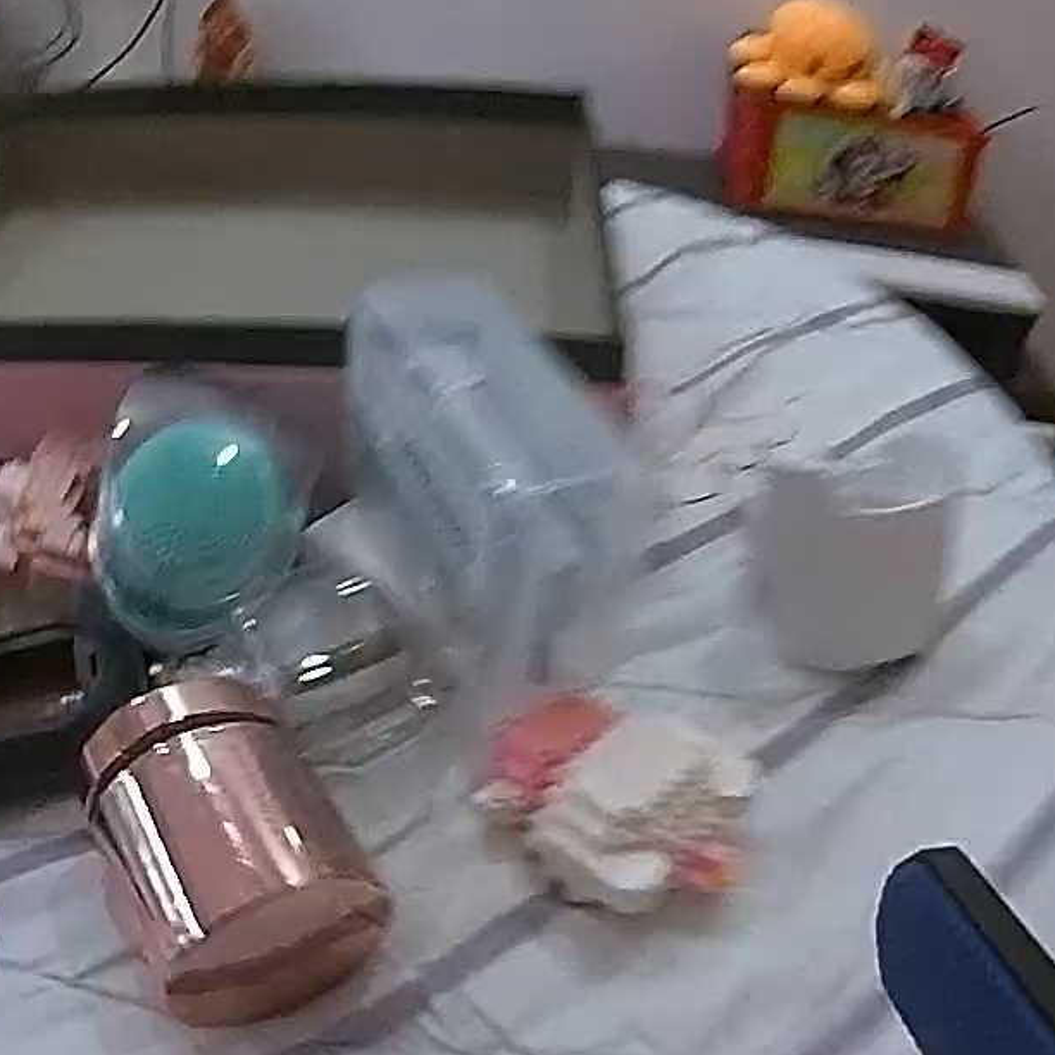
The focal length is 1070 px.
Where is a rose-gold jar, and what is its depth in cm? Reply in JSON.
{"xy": [240, 888], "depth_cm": 17.0}
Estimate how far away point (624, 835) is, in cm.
19.8
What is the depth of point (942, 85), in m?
1.289
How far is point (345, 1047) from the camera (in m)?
0.183
